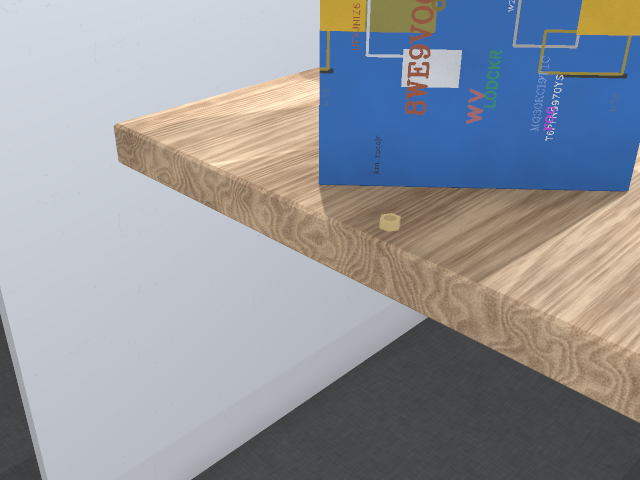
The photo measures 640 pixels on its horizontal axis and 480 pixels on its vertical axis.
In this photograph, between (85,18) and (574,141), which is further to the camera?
(85,18)

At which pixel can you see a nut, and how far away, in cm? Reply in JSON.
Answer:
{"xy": [390, 222], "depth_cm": 35.4}

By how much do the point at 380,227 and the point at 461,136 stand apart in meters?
0.073

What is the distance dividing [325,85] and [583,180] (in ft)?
0.494

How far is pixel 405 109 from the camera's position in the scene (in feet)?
1.248

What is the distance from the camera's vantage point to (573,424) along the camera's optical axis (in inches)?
47.63

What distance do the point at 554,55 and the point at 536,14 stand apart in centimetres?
2.3

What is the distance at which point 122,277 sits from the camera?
871 millimetres

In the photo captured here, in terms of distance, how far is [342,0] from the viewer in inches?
13.97

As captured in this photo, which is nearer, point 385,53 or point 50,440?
point 385,53

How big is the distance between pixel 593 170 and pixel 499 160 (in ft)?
0.169

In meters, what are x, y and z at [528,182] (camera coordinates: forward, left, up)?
(0.398, -0.115, 0.032)

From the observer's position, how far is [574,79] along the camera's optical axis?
369 mm

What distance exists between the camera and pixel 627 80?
0.369 metres

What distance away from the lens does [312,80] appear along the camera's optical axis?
1.898 feet

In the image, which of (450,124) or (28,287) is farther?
(28,287)

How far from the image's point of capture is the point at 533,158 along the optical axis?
39.1 cm

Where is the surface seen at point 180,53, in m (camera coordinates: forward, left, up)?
(0.820, 0.158, 0.211)
